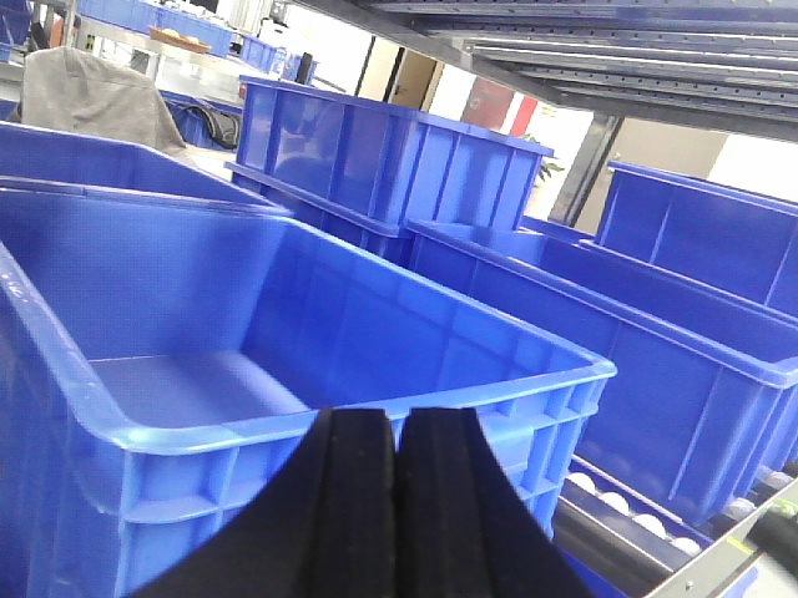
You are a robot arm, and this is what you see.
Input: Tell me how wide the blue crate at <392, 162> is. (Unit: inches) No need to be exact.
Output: 6 inches
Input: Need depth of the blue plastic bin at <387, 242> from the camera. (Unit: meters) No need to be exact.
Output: 0.83 meters
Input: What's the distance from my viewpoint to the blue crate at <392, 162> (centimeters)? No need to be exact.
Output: 82 centimeters
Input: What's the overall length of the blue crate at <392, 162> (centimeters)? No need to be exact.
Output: 48 centimeters
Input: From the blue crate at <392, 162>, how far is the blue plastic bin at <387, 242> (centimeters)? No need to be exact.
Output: 11 centimeters
